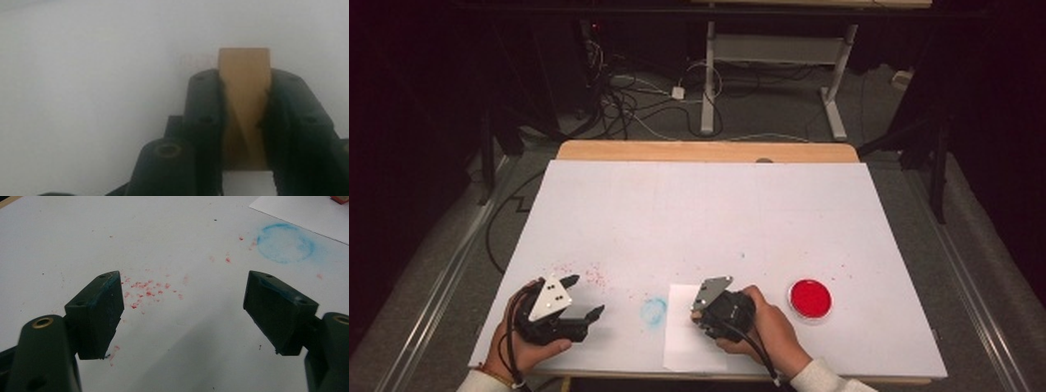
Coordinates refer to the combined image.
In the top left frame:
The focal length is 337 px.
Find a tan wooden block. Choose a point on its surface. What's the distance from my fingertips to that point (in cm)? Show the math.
Where the fingertips would meet: pixel (242, 108), depth: about 11.2 cm
Tan wooden block: pixel (244, 90), depth: about 9.6 cm
Forward = object depth - fingertip depth = 9.6 - 11.2 = -1.6 cm
Right of the fingertips: about -0.1 cm
Down from the fingertips: about -0.6 cm
Distance = sqrt(forward^2 + right^2 + down^2) = sqrt((-1.6)^2 + (-0.1)^2 + (-0.6)^2) = 1.7 cm
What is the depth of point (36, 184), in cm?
10.4
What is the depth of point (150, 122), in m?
0.112
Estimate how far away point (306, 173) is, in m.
0.078
